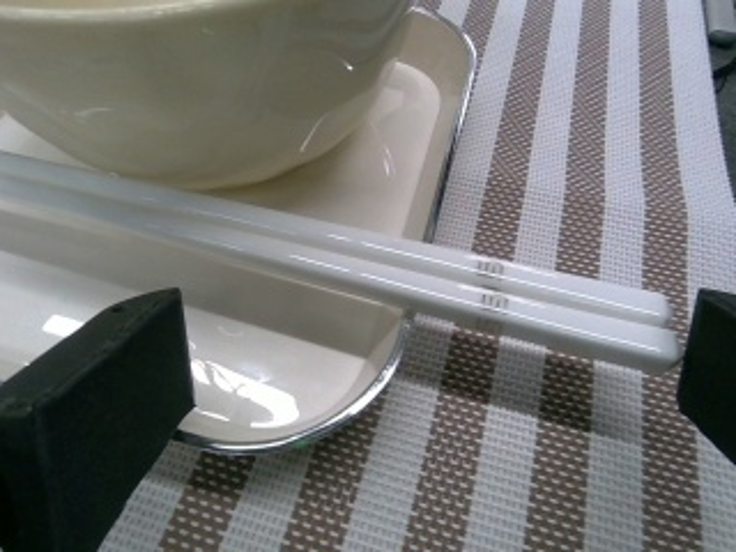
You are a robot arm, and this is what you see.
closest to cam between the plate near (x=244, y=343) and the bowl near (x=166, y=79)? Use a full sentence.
From the camera's viewpoint, the closer of the plate near (x=244, y=343) and the bowl near (x=166, y=79) is the bowl.
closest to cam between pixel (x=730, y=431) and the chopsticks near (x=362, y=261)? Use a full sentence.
From the camera's viewpoint, the closer of pixel (x=730, y=431) and the chopsticks near (x=362, y=261) is pixel (x=730, y=431).
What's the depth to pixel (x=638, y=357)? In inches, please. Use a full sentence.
The range from the camera to pixel (x=638, y=357) is 3.6 in.
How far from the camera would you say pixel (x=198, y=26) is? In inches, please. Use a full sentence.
From the viewpoint of this photo, pixel (x=198, y=26) is 3.1 in away.
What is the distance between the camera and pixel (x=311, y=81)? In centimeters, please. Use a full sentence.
In camera coordinates, pixel (x=311, y=81) has a depth of 9.8 cm.
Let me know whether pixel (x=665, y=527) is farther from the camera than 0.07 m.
Yes
